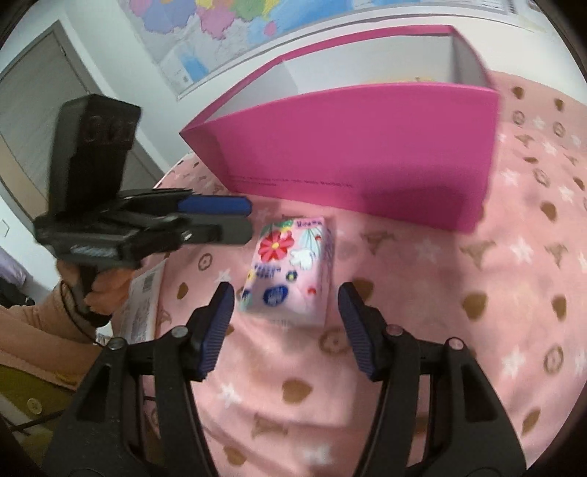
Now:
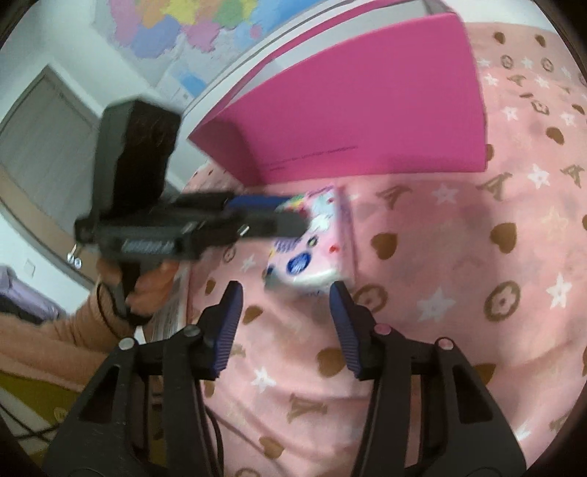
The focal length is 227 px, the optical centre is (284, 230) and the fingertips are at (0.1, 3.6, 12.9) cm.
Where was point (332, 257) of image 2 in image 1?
[309, 298]
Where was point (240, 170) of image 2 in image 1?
[225, 176]
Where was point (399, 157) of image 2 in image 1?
[390, 203]
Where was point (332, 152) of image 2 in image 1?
[324, 184]
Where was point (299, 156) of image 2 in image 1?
[289, 179]
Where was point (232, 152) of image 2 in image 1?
[219, 157]
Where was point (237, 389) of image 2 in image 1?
[203, 400]
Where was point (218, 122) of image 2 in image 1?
[209, 126]
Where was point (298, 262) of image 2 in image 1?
[275, 294]
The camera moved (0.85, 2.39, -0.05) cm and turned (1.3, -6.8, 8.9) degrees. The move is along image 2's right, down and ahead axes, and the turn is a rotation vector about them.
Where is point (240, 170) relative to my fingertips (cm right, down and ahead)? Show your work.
Match in image 1: (225, 176)
Lens distortion: small
Without the rotation = (225, 176) rotated by (-1.3, 6.8, -8.9) degrees = (246, 190)
Disparity in y = 190 − 170 = 20 px
Pixels from centre = 190 − 230 = -40 px
Depth = (focal length × move down − pixels from centre × move ahead) ÷ disparity = (227 × 2.39 − (-40) × (-0.05)) ÷ 20 = (542.53 − 2) ÷ 20 = 540.53 ÷ 20 = 27.0 cm
Right of the camera ≈ -5.5 cm
Down from the camera ≈ -7.4 cm
From the fingertips = (right, down, depth) − fingertips = (-5.5, -7.4, 27.0) − (0.1, 3.6, 12.9) = (-5.6, -11.0, 14.1) cm
Between the fingers? no
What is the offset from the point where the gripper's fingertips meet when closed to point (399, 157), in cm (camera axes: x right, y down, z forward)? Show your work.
Match in image 1: (390, 203)
Lens distortion: too large to triangulate
Depth ≈ 14.1 cm
Right of the camera ≈ 8.2 cm
Down from the camera ≈ -5.2 cm
From the fingertips = (right, down, depth) − fingertips = (8.2, -5.2, 14.1) − (0.1, 3.6, 12.9) = (8.1, -8.8, 1.2) cm
Between the fingers? no
